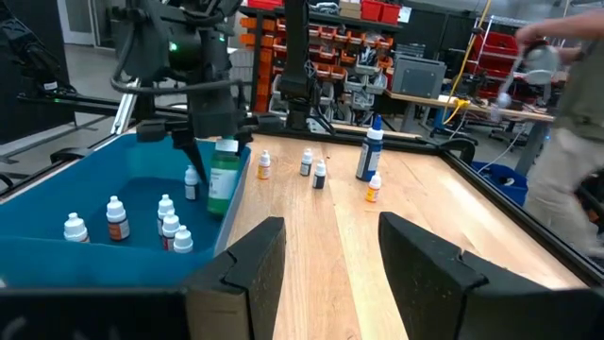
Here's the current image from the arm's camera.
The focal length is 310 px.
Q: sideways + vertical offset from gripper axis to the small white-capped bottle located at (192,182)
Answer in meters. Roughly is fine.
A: left by 0.16, down by 0.10
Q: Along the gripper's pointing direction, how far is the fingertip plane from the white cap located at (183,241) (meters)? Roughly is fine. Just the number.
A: 0.14
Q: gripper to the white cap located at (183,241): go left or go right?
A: left
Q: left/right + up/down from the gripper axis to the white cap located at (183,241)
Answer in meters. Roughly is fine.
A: left by 0.12, down by 0.10
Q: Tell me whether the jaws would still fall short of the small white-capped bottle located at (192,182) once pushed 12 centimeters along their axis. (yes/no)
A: yes
